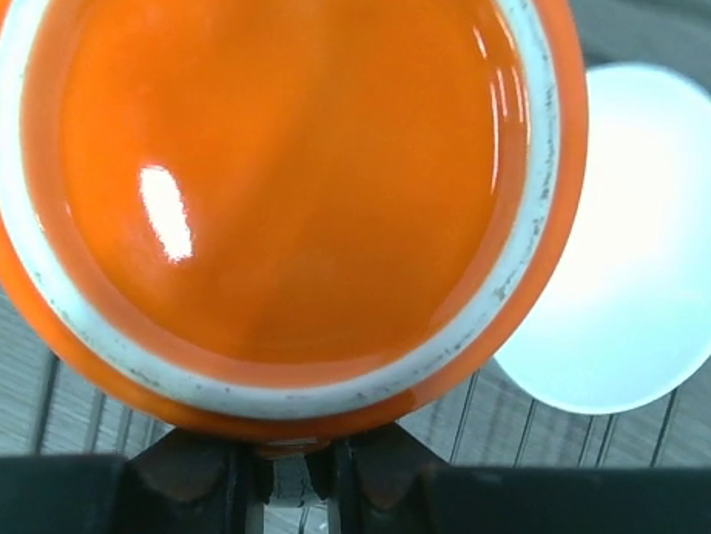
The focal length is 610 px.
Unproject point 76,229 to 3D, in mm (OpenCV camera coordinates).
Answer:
(-40, -5, 83)

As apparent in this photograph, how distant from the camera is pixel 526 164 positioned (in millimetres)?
88

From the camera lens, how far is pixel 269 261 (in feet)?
0.283

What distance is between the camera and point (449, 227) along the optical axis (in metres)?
0.089

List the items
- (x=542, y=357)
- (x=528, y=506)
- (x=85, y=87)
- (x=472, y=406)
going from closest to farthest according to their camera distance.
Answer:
1. (x=528, y=506)
2. (x=85, y=87)
3. (x=542, y=357)
4. (x=472, y=406)

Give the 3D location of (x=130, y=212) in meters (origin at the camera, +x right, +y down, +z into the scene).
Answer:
(-0.032, -0.008, 0.084)

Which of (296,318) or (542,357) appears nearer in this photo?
(296,318)

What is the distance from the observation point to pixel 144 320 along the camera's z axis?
8.5 cm

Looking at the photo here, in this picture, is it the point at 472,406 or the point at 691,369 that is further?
the point at 472,406

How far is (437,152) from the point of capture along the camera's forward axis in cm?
8.7

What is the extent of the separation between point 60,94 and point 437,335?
6.3 centimetres

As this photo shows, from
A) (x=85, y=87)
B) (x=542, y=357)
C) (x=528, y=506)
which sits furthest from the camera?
(x=542, y=357)

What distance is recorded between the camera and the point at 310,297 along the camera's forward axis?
8.7 cm

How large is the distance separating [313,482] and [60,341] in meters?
0.048

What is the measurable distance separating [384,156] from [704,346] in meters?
0.193

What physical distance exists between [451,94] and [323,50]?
1.9 cm

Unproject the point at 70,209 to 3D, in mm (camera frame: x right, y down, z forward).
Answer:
(-40, -8, 83)

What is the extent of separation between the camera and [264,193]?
0.085 m

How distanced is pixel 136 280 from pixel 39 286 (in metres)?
0.013

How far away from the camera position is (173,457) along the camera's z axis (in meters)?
0.080

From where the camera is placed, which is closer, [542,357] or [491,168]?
[491,168]

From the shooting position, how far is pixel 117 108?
3.25 inches
